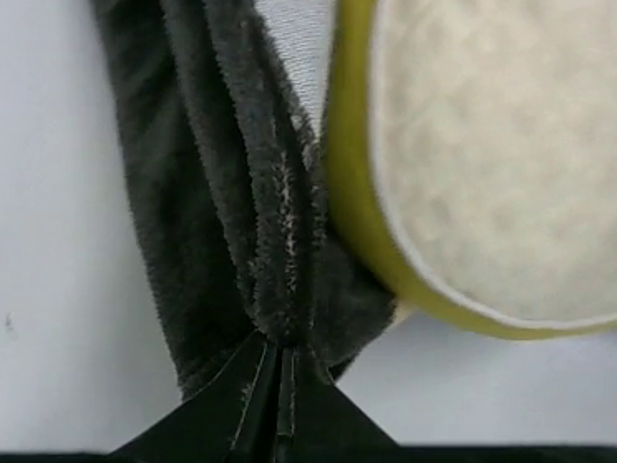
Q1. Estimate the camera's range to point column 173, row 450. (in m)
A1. 0.078 metres

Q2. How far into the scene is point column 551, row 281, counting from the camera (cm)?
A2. 18.3 centimetres

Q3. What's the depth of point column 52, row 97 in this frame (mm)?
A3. 290 millimetres

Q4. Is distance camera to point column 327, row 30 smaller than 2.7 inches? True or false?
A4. false

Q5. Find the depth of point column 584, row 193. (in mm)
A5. 177 millimetres

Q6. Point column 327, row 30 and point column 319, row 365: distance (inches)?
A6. 3.4 inches

